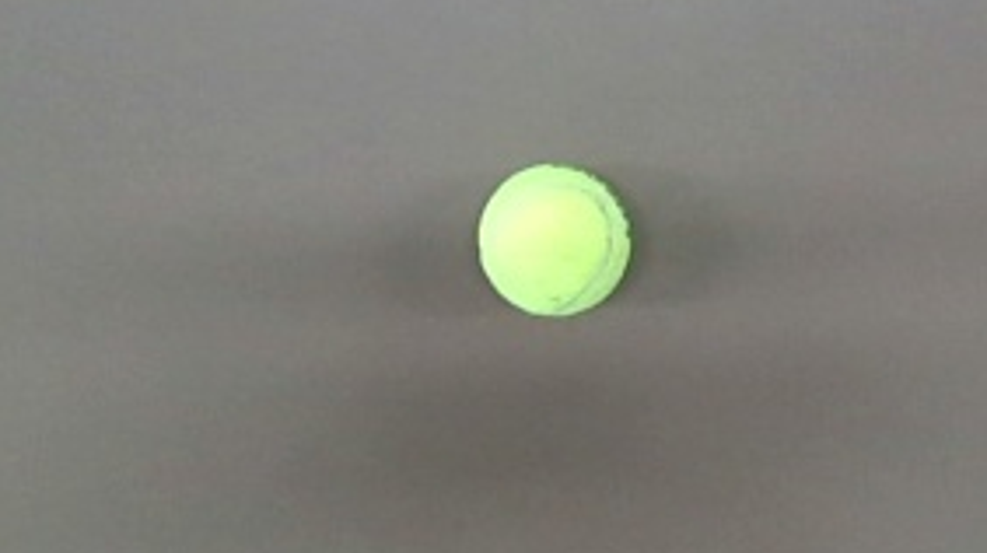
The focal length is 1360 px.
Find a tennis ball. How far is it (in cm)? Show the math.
Position in the image: (551, 229)
Endpoints: (481, 239), (628, 239)
Span in pixels = 628 - 481 = 147 px
Real span ~ 6.4 cm
Depth = focal length * real span / span in pixels = 1360 * 6.4 / 147 = 59.2 cm
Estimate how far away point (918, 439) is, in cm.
64.3
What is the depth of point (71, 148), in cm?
62.2
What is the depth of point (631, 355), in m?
0.637
